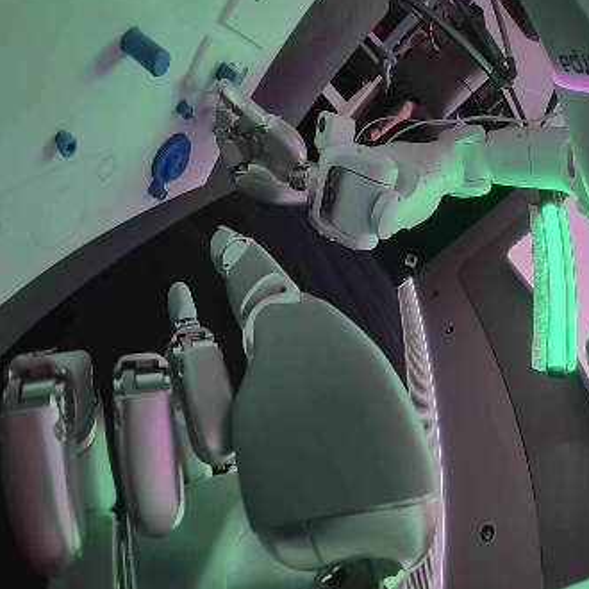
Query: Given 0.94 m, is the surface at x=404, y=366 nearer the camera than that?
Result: no
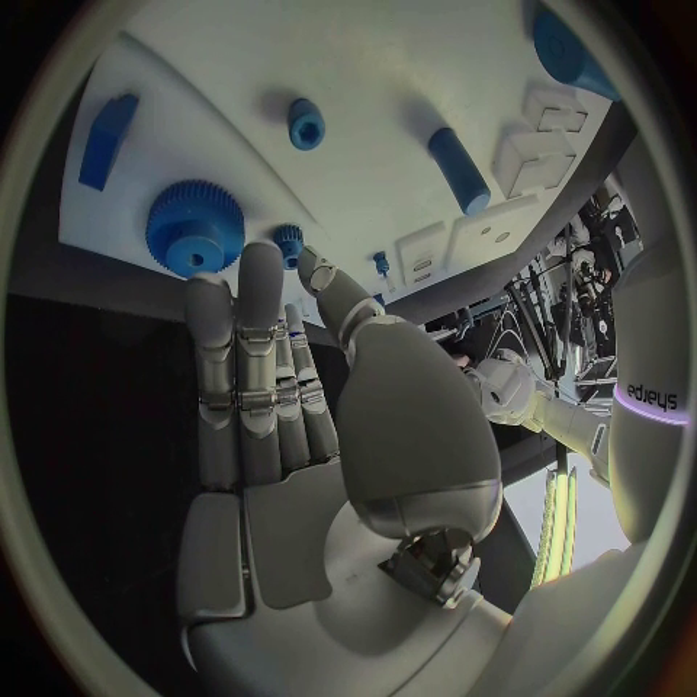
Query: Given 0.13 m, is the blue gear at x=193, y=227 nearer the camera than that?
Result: yes
